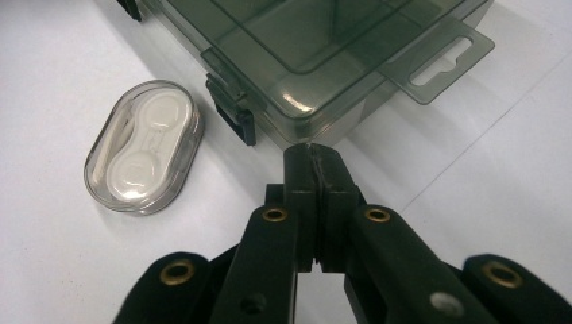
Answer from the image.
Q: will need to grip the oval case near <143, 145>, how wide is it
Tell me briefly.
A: Measured across, the oval case near <143, 145> comes to 4.3 cm.
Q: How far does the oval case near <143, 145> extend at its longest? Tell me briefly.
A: The real-world length of the oval case near <143, 145> comes to approximately 6.2 cm.
